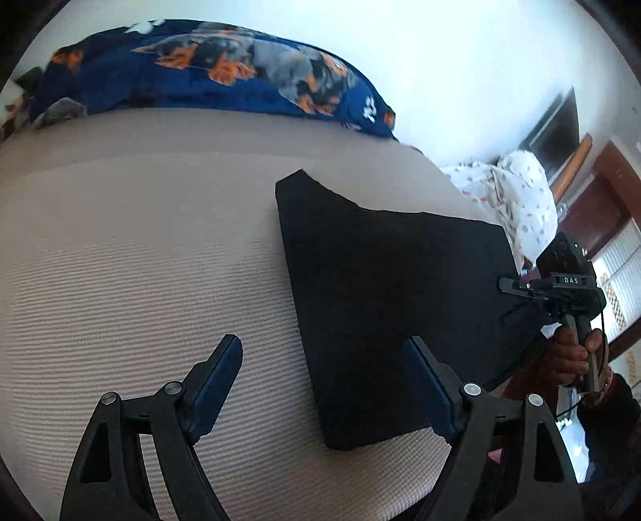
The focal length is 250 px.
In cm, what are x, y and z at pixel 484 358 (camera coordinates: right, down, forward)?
(15.4, 8.7, 18.5)

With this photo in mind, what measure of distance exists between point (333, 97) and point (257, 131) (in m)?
0.239

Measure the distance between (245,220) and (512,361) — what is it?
297 millimetres

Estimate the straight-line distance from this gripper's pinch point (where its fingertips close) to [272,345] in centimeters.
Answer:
4.2

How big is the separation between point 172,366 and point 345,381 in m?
0.108

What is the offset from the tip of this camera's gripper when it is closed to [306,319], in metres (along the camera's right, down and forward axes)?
(-0.011, 0.000, 0.032)

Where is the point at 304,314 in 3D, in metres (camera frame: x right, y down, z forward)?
(-0.013, 0.032, 0.164)

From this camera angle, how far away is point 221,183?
0.216 meters

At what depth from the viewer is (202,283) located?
0.153 meters

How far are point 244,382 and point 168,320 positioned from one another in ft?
0.201

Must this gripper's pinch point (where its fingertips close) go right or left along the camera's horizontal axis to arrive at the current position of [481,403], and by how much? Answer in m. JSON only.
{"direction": "right", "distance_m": 0.050}

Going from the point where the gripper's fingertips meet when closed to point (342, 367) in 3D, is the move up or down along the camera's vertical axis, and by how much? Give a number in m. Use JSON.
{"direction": "down", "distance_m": 0.030}

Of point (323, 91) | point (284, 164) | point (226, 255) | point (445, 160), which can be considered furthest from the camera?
point (445, 160)

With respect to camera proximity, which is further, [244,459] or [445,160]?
[445,160]

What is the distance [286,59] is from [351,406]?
513mm

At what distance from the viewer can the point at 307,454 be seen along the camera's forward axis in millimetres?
116

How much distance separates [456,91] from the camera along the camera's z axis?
61.4 centimetres

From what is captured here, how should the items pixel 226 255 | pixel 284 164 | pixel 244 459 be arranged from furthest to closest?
pixel 284 164 → pixel 226 255 → pixel 244 459

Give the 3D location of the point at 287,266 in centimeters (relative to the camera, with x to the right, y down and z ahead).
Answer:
(-2.8, 0.0, 19.3)

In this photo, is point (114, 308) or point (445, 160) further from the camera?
point (445, 160)

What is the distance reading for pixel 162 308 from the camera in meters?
0.131

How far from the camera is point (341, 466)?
0.117m

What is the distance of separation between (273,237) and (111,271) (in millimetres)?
135

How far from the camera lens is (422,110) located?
0.673m

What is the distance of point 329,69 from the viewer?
1.257 ft

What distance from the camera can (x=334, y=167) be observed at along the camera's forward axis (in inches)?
12.73

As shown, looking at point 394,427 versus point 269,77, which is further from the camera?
point 269,77
